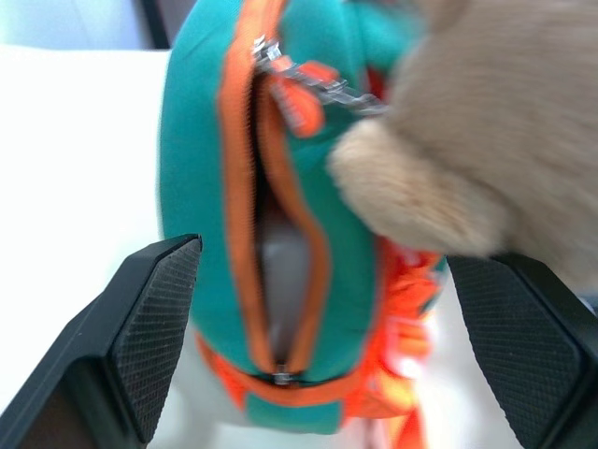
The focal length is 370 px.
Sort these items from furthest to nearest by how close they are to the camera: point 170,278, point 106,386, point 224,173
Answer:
point 224,173 > point 170,278 > point 106,386

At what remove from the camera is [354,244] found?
4.57 inches

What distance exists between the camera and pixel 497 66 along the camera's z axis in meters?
0.069

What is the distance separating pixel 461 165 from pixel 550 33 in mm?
27

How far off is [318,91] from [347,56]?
14 mm

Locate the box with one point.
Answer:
[280, 267]

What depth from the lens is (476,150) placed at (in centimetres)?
7.6

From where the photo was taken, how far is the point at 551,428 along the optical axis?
0.208 feet

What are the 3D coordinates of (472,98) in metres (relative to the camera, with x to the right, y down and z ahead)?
(0.035, -0.026, 0.073)

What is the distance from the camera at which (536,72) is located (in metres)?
0.065

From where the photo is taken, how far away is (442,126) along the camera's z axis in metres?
0.079

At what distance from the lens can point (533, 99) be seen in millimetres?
67

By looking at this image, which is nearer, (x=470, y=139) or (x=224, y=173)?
(x=470, y=139)

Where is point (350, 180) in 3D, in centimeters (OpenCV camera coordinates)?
(1.2, -1.0, 8.3)

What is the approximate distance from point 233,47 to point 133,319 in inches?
3.27

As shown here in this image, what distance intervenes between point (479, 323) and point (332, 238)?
0.159 ft

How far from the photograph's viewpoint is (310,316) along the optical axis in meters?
0.132
